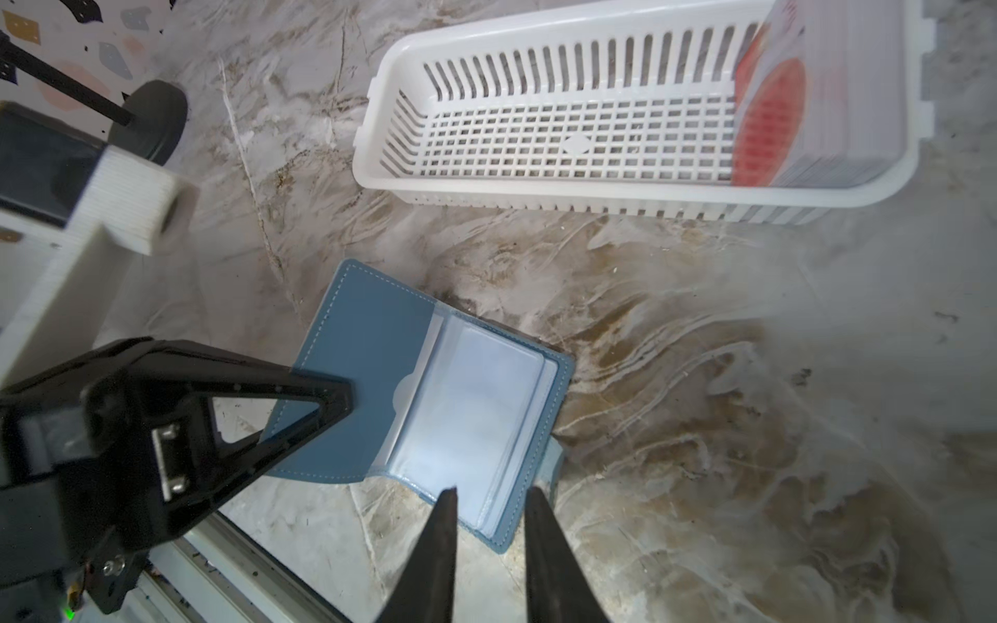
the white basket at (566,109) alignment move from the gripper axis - 5.2 cm right and 9.4 cm up.
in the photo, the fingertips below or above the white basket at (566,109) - Below.
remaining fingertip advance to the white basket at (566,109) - 19.5 cm.
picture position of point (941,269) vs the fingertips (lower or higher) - Higher.
